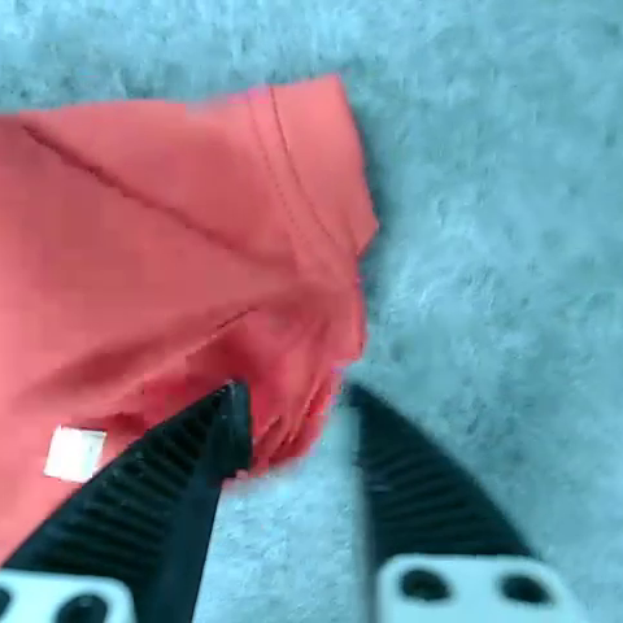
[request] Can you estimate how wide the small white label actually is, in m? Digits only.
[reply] 0.016
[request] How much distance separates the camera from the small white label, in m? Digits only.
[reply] 0.172
